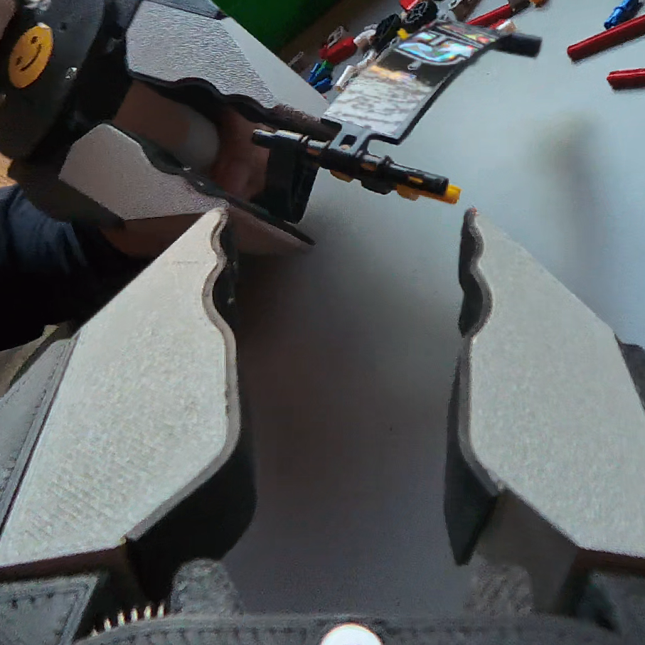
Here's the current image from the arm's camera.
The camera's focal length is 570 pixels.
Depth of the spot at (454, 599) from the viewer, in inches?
Around 6 in.
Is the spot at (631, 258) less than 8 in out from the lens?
Yes.
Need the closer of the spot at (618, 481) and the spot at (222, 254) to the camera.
The spot at (618, 481).
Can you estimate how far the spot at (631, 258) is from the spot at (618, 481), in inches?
Around 4 in.
